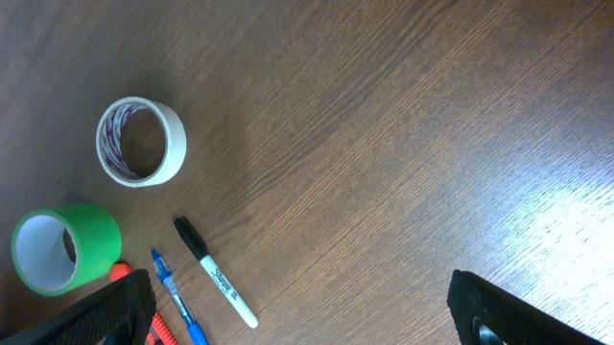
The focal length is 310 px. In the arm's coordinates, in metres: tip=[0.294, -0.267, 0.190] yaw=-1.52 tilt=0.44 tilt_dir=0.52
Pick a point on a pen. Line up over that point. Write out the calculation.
Pen: pixel (195, 242)
Where the gripper would land: (350, 201)
Error right in the image ≈ -0.159 m
Error up in the image ≈ -0.048 m
Image right, in the arm's axes = (cos(yaw), sin(yaw)) = (cos(-1.52), sin(-1.52)) = (0.051, -0.999)
Image up, in the arm's axes = (-sin(yaw), cos(yaw)) = (0.999, 0.051)
Move = error right × image right + error up × image up = -0.159 × (0.051, -0.999) + (-0.048) × (0.999, 0.051) = (-0.056, 0.156) m
Goal = tip + move = (0.294, -0.267) + (-0.056, 0.156) = (0.238, -0.111) m
Distance to move = √((-0.056)² + 0.156²) = 0.166 m
Lined up already (within 0.02 m)? 0.166 ≥ 0.02, so no
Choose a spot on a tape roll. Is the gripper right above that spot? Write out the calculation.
Tape roll: pixel (116, 116)
Where the gripper would land: (350, 201)
Error right in the image ≈ -0.243 m
Error up in the image ≈ 0.083 m
Image right, in the arm's axes = (cos(yaw), sin(yaw)) = (cos(-1.52), sin(-1.52)) = (0.051, -0.999)
Image up, in the arm's axes = (-sin(yaw), cos(yaw)) = (0.999, 0.051)
Move = error right × image right + error up × image up = -0.243 × (0.051, -0.999) + 0.083 × (0.999, 0.051) = (0.071, 0.247) m
Goal = tip + move = (0.294, -0.267) + (0.071, 0.247) = (0.365, -0.020) m
Distance to move = √(0.071² + 0.247²) = 0.257 m
Lined up (within 0.02 m)? 0.257 ≥ 0.02, so no
